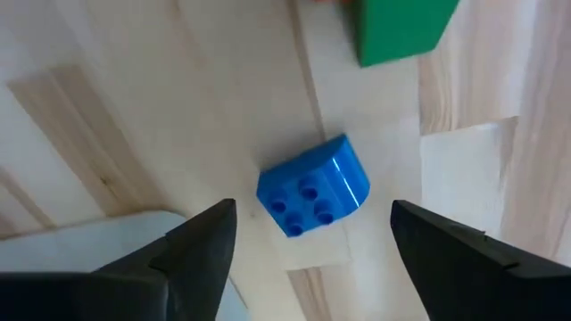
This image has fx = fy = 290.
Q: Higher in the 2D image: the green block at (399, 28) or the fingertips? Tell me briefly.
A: In the 2D image, the green block at (399, 28) appears higher than the fingertips.
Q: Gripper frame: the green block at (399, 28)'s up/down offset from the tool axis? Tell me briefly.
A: Nudge it 6.4 cm up.
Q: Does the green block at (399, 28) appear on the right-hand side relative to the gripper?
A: yes
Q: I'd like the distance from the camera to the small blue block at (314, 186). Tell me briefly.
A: Somewhere near 12.8 cm.
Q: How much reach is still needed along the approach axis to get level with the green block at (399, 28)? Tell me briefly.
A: Still 1.3 cm.
